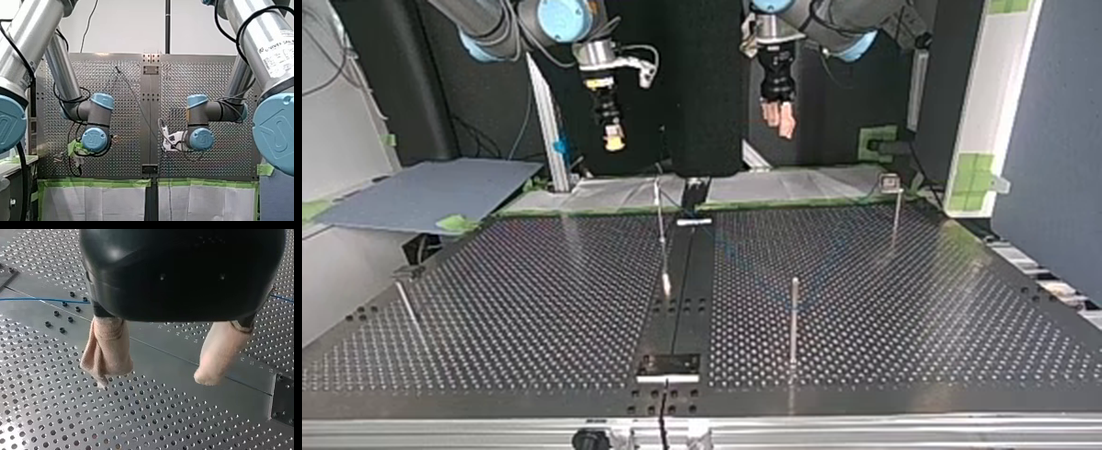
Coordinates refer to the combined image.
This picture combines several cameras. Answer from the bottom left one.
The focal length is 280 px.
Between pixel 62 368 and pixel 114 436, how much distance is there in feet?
0.494

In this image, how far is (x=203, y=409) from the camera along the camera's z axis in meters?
0.488

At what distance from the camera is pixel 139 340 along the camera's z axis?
55.3 centimetres

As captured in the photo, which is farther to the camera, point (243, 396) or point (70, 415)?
point (243, 396)

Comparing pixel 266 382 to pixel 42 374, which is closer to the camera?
pixel 42 374

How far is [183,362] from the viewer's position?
0.539 m

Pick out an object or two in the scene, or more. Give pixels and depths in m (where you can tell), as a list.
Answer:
- blue cable (22, 299)
- perforated table (22, 413): 0.440 m

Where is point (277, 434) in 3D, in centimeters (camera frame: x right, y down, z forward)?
(22.7, 16.5, 48.1)

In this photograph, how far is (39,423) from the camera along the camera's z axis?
17.10 inches

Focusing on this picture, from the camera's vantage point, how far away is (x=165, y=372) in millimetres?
520

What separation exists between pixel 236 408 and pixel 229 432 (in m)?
0.049

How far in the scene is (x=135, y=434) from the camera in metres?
0.445

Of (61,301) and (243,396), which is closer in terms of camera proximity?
(243,396)

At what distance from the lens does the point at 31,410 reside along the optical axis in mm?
444

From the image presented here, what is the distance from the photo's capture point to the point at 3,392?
455mm

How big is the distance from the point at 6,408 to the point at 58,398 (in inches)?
3.05

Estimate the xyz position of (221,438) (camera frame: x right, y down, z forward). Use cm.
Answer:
(12.4, 16.6, 46.3)

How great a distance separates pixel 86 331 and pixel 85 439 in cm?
20.6
